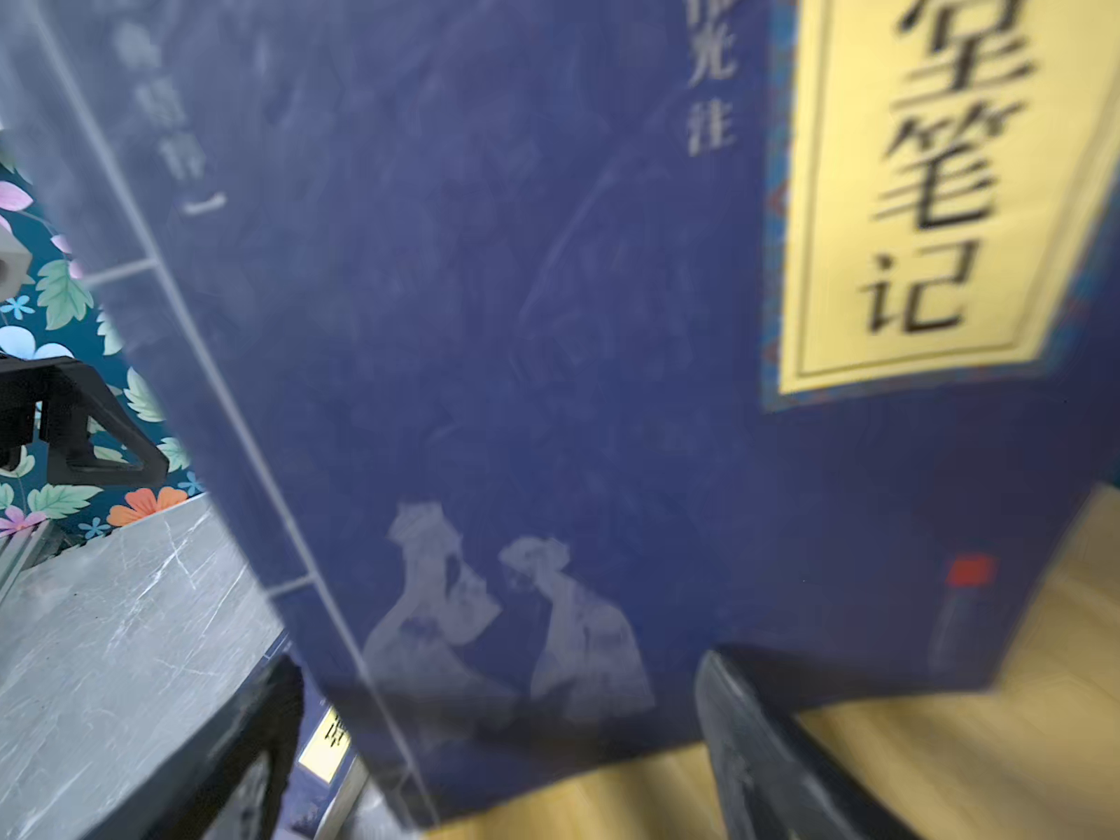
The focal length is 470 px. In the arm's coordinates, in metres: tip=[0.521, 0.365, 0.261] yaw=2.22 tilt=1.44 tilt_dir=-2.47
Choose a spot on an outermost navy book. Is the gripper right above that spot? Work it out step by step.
Outermost navy book: at (519, 328)
Going straight down, the gripper lands at: (488, 675)
Gap right in the picture ≈ 0.016 m
Gap up in the picture ≈ 0.009 m
Picture right, in the arm's axes = (cos(yaw), sin(yaw)) = (cos(2.22), sin(2.22)) = (-0.605, 0.797)
Picture up, in the arm's axes = (-sin(yaw), cos(yaw)) = (-0.797, -0.605)
Move = gap right · picture right + gap up · picture up = 0.016 · (-0.605, 0.797) + 0.009 · (-0.797, -0.605) = (-0.017, 0.007) m
Goal = tip + move = (0.521, 0.365) + (-0.017, 0.007) = (0.504, 0.372) m
Length of the move = √((-0.017)² + 0.007²) = 0.018 m
Lined up (within 0.02 m)? 0.018 < 0.02, so yes
